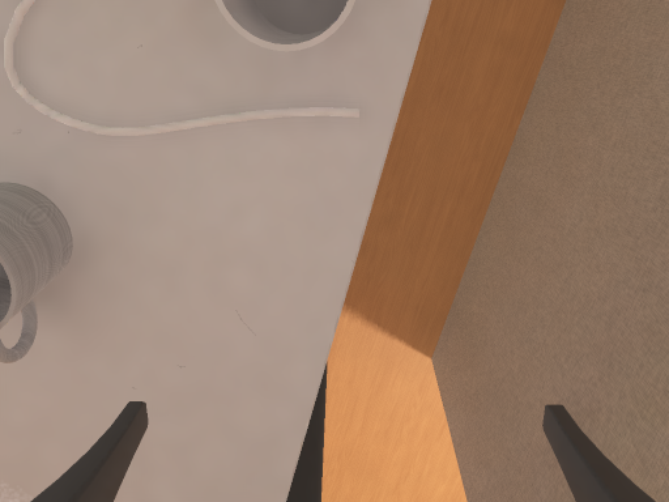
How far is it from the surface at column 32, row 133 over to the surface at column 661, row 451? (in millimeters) ~616 mm
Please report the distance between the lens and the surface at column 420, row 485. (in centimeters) That's 153 cm.
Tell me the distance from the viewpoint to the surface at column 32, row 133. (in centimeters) 39 cm, roughly.
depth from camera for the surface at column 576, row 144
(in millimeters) Maybe 885 mm.
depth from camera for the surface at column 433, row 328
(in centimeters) The depth is 134 cm.
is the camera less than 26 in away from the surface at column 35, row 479 yes
